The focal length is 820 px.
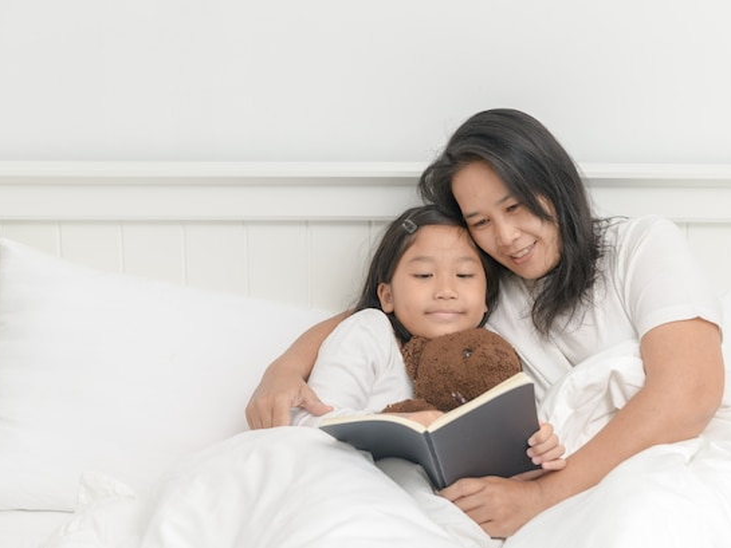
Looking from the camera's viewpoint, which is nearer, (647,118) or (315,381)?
(315,381)

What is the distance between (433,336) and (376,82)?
47cm

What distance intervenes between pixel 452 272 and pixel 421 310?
78 millimetres

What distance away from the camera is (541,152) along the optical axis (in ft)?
4.11

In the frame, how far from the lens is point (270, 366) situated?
130 cm

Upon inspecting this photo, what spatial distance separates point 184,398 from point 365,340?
0.32 meters

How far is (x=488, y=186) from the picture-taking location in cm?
125

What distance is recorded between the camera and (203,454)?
106cm

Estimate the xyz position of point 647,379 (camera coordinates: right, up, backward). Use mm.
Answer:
(397, -149, -1140)

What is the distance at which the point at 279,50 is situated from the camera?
1.43 m

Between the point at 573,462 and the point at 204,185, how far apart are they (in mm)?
771

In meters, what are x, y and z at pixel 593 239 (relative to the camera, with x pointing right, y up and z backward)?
(0.36, 0.06, -1.28)

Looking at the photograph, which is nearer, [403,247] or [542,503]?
[542,503]

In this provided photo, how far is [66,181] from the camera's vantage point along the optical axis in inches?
55.9

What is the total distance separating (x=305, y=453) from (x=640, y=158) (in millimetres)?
865

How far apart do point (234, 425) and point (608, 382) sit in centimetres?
60

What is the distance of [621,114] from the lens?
145cm

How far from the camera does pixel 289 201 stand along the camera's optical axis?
1437 mm

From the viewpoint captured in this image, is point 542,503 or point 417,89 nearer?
point 542,503

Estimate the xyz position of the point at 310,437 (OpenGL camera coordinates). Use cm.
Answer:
(-7, -20, -102)

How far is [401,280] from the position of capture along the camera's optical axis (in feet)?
4.34
